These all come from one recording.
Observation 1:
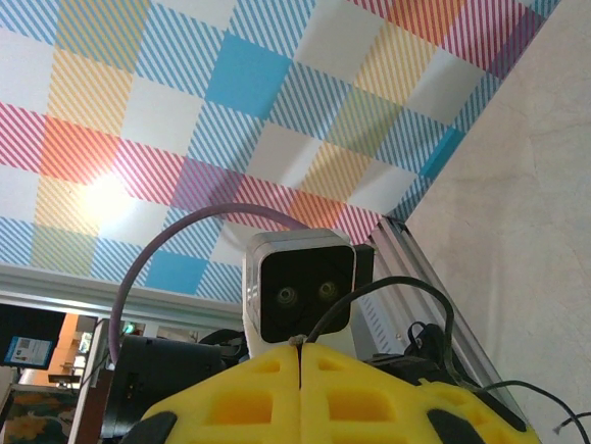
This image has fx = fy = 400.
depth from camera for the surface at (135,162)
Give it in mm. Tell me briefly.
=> Somewhere near 547mm.
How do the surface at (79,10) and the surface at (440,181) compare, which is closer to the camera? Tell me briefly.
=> That would be the surface at (79,10).
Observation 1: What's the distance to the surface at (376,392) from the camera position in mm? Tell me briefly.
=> It's roughly 71mm from the lens.
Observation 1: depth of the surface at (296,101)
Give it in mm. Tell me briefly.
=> Somewhere near 533mm.
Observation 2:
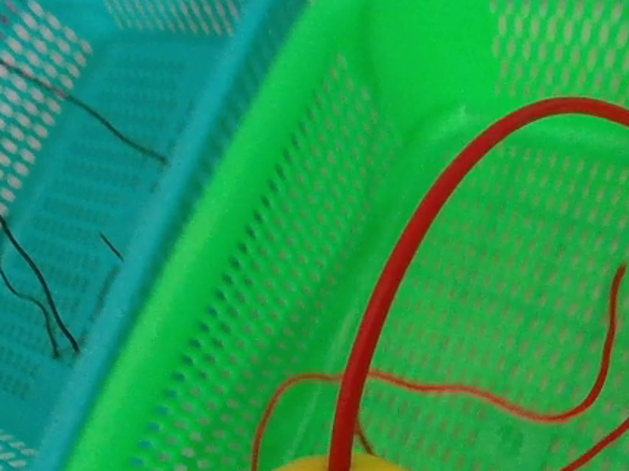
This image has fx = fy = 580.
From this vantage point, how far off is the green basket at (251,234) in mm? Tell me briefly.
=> Somewhere near 241mm.
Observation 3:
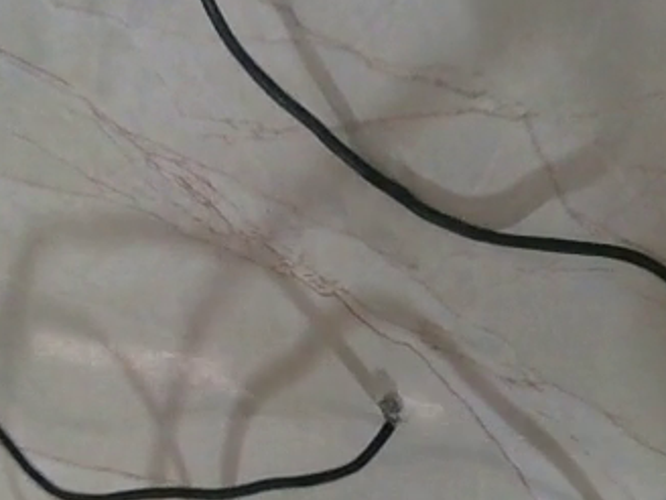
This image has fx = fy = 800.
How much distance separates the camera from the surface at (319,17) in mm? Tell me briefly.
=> Estimated at 112mm.
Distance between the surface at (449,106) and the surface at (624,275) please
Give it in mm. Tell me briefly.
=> That's roughly 34mm.
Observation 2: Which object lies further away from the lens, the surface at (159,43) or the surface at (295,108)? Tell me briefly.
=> My answer is the surface at (159,43).
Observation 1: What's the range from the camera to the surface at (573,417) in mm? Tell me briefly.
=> Looks like 343mm.
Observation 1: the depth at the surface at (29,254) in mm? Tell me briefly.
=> Estimated at 606mm.
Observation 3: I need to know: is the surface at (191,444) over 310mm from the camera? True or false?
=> False
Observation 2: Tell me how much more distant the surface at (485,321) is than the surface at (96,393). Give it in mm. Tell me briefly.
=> The surface at (485,321) sits 51mm further back.
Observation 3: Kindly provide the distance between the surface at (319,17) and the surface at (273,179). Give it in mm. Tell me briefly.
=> Approximately 24mm.
